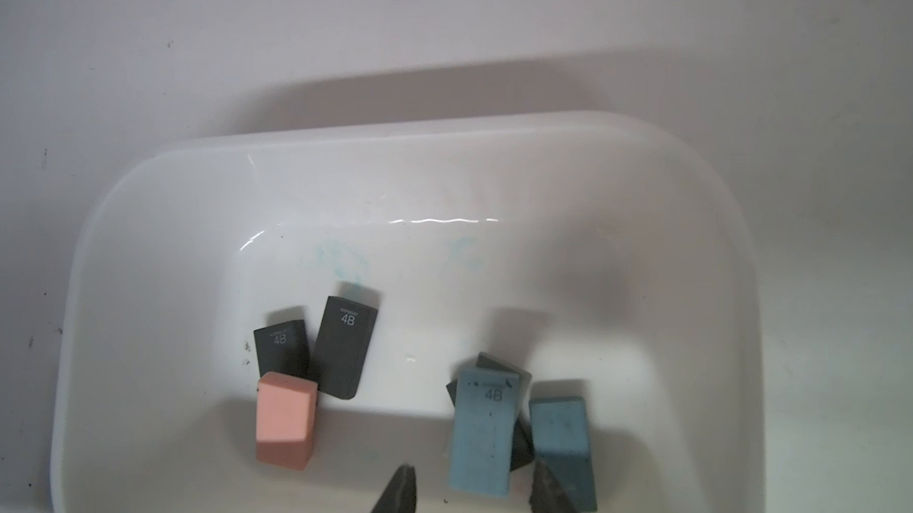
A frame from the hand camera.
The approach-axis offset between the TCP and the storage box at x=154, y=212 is 0.086 meters.
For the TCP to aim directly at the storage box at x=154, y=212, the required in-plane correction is 0.142 meters left and 0.048 meters up.
